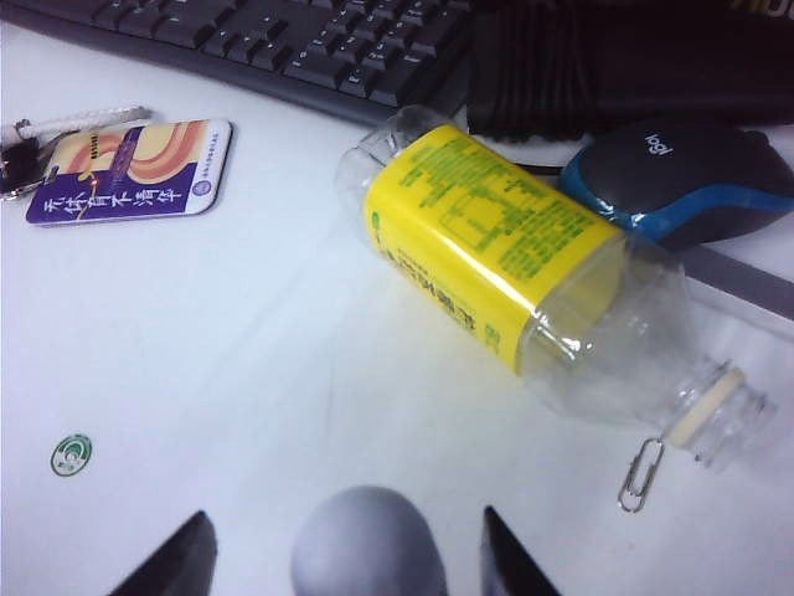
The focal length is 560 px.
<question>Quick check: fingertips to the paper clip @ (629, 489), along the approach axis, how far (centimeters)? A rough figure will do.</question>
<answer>7 centimeters.</answer>
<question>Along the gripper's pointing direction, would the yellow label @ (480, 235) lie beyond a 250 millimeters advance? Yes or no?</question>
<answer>No.</answer>
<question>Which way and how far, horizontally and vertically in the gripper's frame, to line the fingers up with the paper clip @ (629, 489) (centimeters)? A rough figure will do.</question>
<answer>Right 9 centimeters / down 8 centimeters.</answer>
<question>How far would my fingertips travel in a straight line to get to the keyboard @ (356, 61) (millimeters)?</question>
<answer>261 millimeters.</answer>
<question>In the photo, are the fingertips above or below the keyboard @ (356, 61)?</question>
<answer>Below.</answer>
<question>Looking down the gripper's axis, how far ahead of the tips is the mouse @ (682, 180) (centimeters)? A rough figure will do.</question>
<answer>14 centimeters.</answer>
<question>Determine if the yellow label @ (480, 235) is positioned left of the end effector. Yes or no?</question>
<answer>No.</answer>
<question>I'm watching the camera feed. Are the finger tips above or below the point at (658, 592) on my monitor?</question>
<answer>Above.</answer>
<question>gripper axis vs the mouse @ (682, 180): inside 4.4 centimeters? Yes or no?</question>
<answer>No.</answer>
